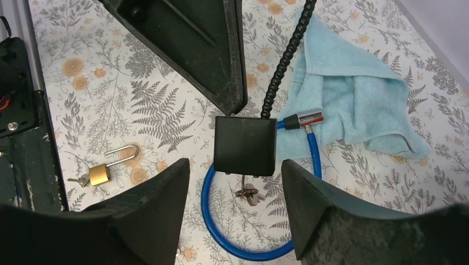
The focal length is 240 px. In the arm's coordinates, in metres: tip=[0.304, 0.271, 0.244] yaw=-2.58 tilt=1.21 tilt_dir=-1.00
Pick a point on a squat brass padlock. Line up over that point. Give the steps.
Squat brass padlock: pixel (100, 176)
Going straight down, the gripper lands at: (235, 164)
Offset right in the picture ≈ -0.216 m
Offset up in the picture ≈ 0.029 m (as if seen from straight overhead; perspective puts the point's pixel below the landing spot)
Picture right, in the arm's axes = (cos(yaw), sin(yaw)) = (cos(-2.58), sin(-2.58)) = (-0.846, -0.533)
Picture up, in the arm's axes = (-sin(yaw), cos(yaw)) = (0.533, -0.846)
Move = offset right · picture right + offset up · picture up = -0.216 · (-0.846, -0.533) + 0.029 · (0.533, -0.846) = (0.198, 0.091) m
New position = tip + move = (0.304, 0.271) + (0.198, 0.091) = (0.502, 0.362) m
Distance to move = √(0.198² + 0.091²) = 0.218 m
Lined up already (within 0.02 m)? 0.218 ≥ 0.02, so no
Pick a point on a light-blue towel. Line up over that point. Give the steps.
Light-blue towel: pixel (345, 84)
Going straight down, the gripper lands at: (235, 164)
Offset right in the picture ≈ 0.187 m
Offset up in the picture ≈ 0.188 m
Picture right, in the arm's axes = (cos(yaw), sin(yaw)) = (cos(-2.58), sin(-2.58)) = (-0.846, -0.533)
Picture up, in the arm's axes = (-sin(yaw), cos(yaw)) = (0.533, -0.846)
Move = offset right · picture right + offset up · picture up = 0.187 · (-0.846, -0.533) + 0.188 · (0.533, -0.846) = (-0.058, -0.259) m
New position = tip + move = (0.304, 0.271) + (-0.058, -0.259) = (0.246, 0.012) m
Distance to move = √((-0.058)² + (-0.259)²) = 0.265 m
Lined up already (within 0.02 m)? 0.265 ≥ 0.02, so no
